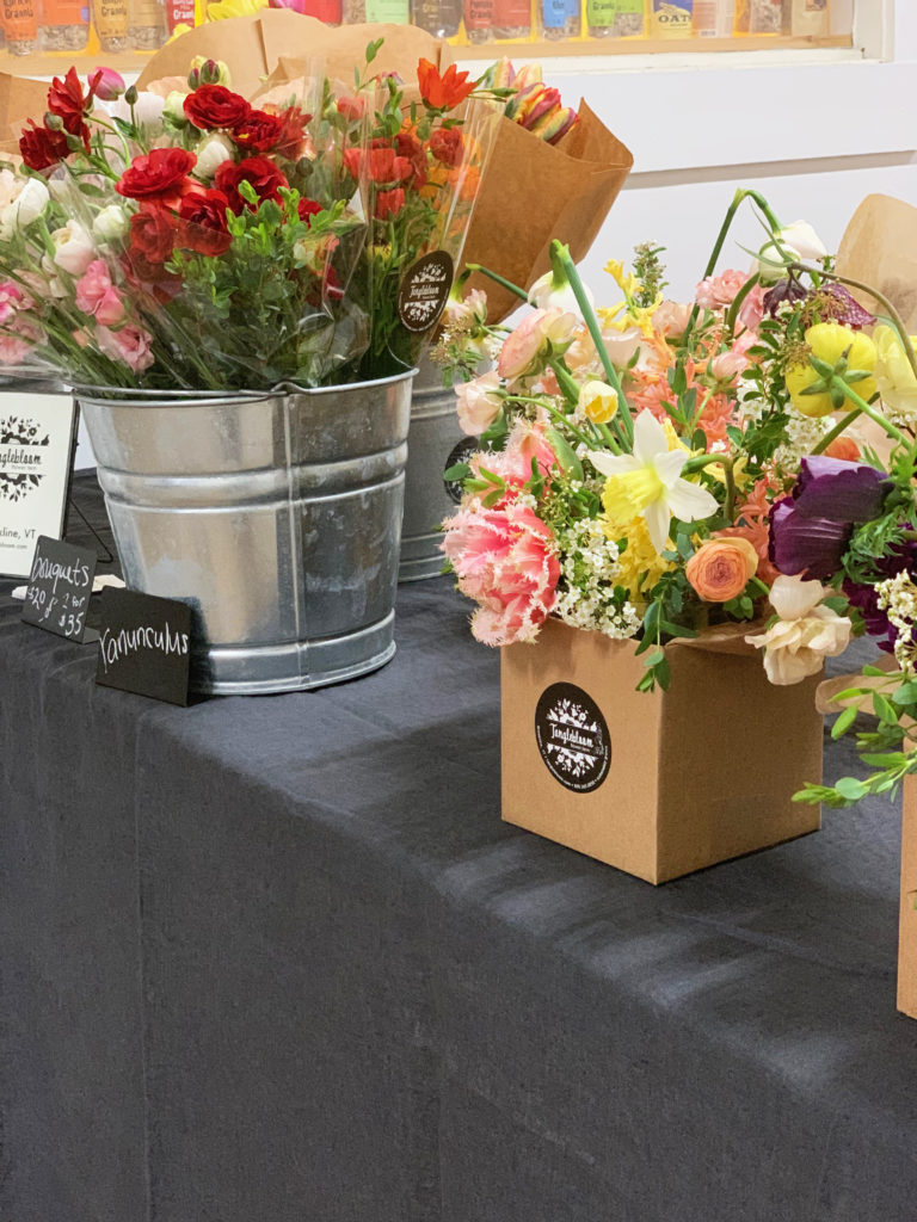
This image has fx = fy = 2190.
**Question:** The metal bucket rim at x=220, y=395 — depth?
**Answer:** 163 centimetres

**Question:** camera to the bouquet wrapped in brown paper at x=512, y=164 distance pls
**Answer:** 183 centimetres

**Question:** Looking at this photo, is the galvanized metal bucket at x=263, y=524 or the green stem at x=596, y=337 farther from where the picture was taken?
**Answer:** the galvanized metal bucket

